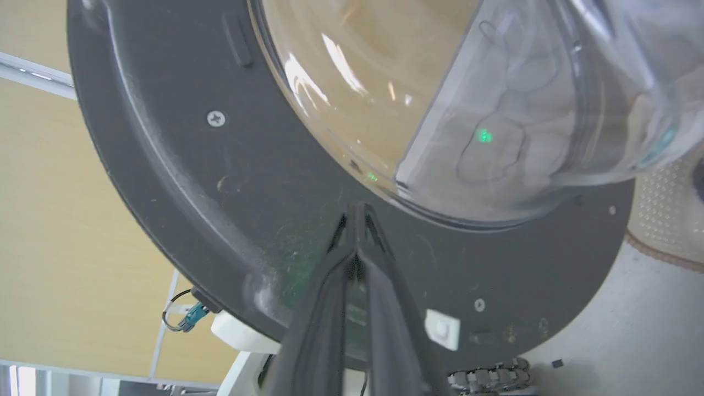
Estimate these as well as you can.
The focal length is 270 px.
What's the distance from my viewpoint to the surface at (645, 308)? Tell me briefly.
The surface at (645, 308) appears at a camera distance of 39.0 cm.

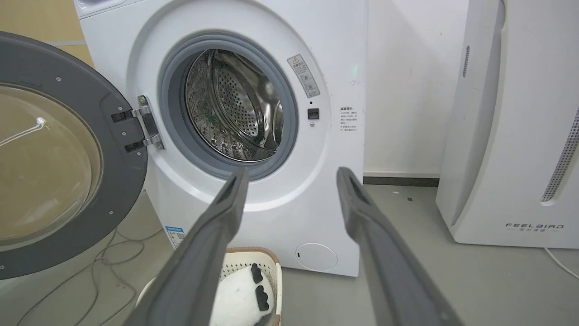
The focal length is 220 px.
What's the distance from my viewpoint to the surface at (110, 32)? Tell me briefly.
The surface at (110, 32) appears at a camera distance of 45.9 cm.

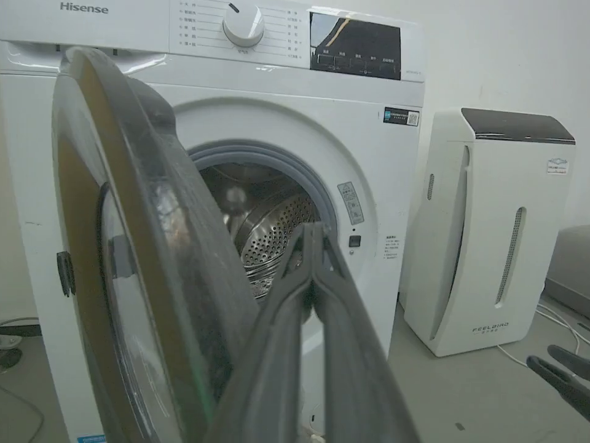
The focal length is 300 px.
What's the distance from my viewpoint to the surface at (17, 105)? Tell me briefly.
The surface at (17, 105) appears at a camera distance of 38.9 cm.

